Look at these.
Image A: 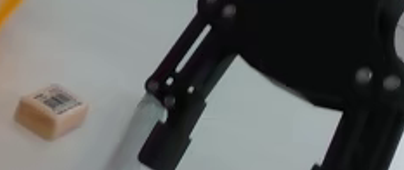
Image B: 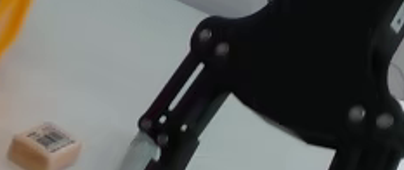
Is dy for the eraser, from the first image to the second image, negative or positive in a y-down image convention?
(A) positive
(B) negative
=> (A)
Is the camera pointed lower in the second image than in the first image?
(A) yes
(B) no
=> (B)
